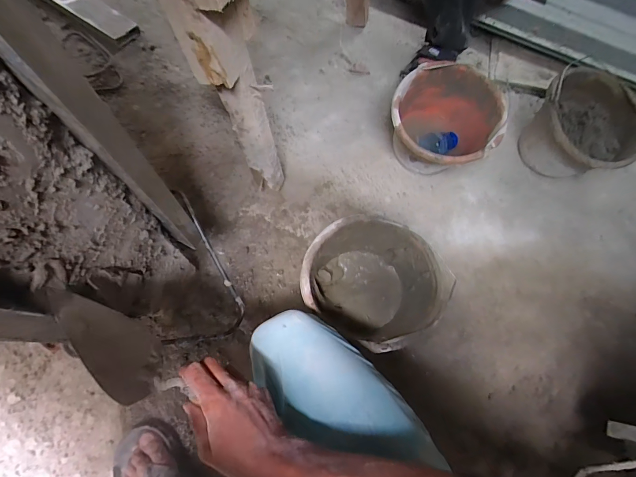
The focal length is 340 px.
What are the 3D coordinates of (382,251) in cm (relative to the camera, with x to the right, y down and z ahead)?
(12.9, 2.7, 68.9)

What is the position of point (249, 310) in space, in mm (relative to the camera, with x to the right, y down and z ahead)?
(-142, 150, 714)

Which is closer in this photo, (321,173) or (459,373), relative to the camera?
(459,373)

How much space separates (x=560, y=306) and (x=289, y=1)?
1028mm

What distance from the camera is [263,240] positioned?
75.1 cm

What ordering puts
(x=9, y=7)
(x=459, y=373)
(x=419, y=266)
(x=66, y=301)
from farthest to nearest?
(x=459, y=373) → (x=419, y=266) → (x=66, y=301) → (x=9, y=7)

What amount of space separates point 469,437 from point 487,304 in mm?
268

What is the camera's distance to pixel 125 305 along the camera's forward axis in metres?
0.466

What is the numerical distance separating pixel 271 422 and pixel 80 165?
307mm

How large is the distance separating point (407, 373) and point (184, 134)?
0.718 metres

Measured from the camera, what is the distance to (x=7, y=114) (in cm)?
22.9

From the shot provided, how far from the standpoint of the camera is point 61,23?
847 mm

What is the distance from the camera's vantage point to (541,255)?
2.586 ft

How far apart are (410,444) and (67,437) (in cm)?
60.9

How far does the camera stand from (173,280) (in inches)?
22.93

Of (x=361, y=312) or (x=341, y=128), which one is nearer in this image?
(x=361, y=312)

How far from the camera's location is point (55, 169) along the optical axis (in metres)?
0.282

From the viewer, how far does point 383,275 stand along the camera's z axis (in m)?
0.698

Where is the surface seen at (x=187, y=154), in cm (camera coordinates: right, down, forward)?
(-30.0, -19.2, 79.2)

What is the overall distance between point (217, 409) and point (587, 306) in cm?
80.0

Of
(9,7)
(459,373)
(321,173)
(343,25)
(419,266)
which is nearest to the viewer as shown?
(9,7)

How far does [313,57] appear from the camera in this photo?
35.09 inches

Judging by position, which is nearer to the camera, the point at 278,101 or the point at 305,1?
the point at 278,101
